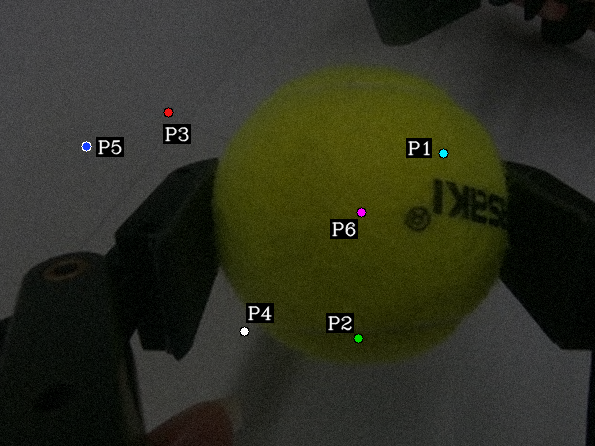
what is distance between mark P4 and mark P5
Approx. 0.106 m.
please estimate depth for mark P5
Approx. 0.180 m.
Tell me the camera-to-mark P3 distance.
Approx. 0.193 m.
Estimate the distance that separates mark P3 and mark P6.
Approx. 0.154 m.
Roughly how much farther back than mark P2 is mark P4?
Approx. 0.076 m.
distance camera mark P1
Approx. 0.068 m.
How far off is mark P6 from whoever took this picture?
Approx. 0.065 m.
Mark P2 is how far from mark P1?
Approx. 0.037 m.
